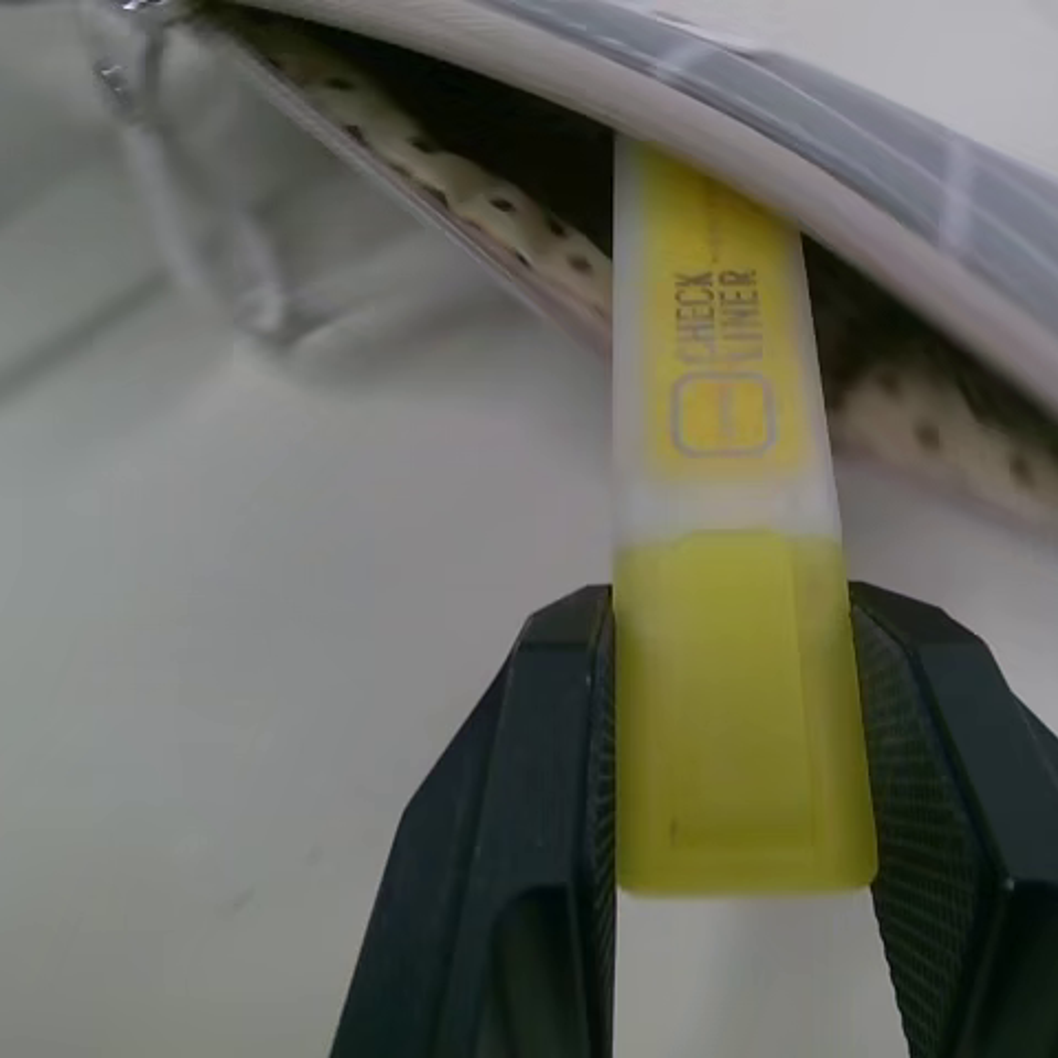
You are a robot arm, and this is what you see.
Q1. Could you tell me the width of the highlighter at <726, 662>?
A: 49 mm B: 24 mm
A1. B

